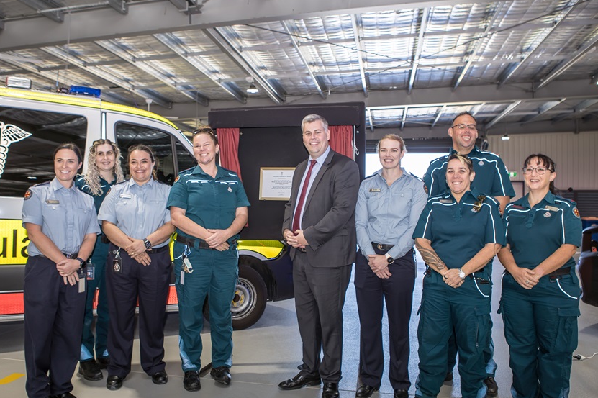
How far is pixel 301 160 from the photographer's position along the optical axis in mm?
3985

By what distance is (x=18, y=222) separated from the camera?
381 centimetres

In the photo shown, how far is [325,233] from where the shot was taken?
309 centimetres

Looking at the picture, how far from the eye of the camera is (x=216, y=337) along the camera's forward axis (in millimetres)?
3448

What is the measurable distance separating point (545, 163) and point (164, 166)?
125 inches

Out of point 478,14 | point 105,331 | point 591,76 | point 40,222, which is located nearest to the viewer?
point 40,222

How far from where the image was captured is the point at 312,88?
12858mm

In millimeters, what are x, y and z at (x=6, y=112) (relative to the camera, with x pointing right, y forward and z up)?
(-2450, 3893, 724)

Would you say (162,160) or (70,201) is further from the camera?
(162,160)

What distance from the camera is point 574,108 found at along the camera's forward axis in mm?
17083

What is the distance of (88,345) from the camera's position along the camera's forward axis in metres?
3.51

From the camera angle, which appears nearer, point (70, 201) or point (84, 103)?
point (70, 201)

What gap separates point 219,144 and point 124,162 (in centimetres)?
96

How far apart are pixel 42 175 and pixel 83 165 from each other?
38 centimetres

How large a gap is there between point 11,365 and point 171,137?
93.2 inches

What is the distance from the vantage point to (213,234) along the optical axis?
3254mm

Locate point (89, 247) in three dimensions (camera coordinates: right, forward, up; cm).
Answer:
(-137, 306, -32)

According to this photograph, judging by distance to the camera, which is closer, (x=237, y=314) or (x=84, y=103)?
(x=84, y=103)

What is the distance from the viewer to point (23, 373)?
11.7 ft

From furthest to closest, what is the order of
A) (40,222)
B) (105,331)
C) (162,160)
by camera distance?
(162,160) → (105,331) → (40,222)

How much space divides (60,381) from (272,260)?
7.58 feet

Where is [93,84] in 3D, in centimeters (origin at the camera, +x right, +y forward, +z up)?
(-522, 1186, 290)

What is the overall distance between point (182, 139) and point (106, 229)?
1.67 metres
